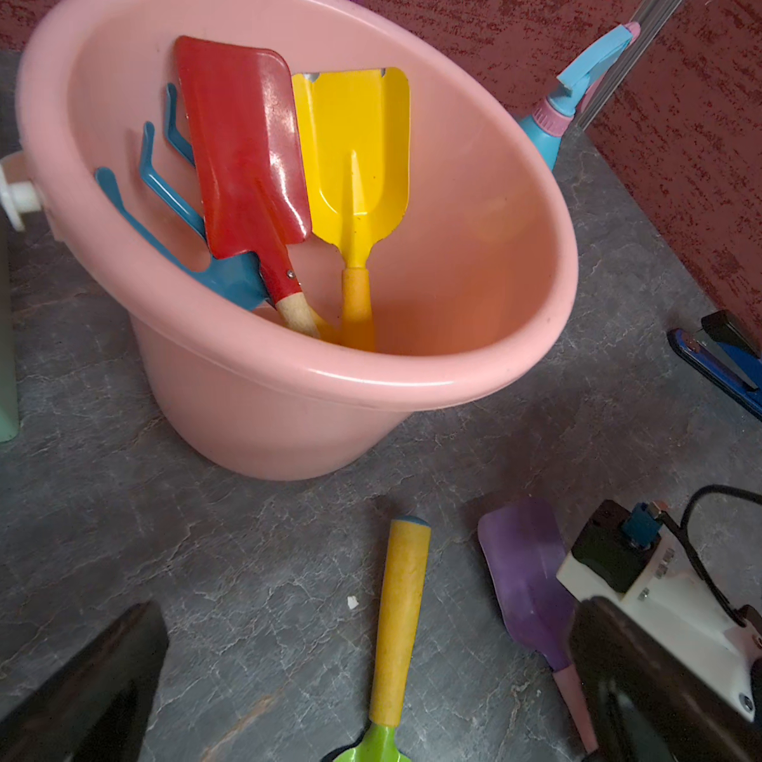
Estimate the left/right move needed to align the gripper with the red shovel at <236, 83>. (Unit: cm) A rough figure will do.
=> 6 to the left
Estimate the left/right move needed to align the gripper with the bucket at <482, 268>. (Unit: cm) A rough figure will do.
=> 6 to the right
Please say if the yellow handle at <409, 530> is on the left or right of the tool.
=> right
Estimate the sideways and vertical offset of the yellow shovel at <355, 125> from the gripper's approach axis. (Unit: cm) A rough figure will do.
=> 1 to the left, 10 up
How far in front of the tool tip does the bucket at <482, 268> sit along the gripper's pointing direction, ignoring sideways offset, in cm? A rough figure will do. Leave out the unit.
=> 16
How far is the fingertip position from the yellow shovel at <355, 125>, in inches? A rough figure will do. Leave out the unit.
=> 9
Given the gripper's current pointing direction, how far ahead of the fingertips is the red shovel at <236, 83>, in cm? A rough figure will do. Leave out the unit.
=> 19
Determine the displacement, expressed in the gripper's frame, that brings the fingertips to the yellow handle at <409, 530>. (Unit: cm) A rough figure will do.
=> 2 to the right, 11 down, 13 forward
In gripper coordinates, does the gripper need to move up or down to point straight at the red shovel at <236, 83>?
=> up
